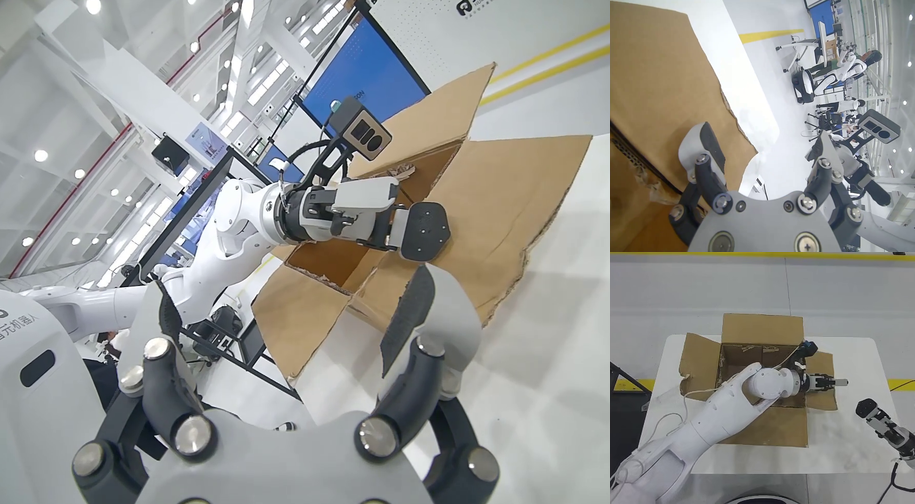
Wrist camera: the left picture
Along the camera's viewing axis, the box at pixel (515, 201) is 216 mm out.
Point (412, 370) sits 69 mm from the camera.
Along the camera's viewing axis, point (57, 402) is 288 mm out.
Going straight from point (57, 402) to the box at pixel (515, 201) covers 560 mm.
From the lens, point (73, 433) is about 285 mm away.
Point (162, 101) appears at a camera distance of 3439 mm.
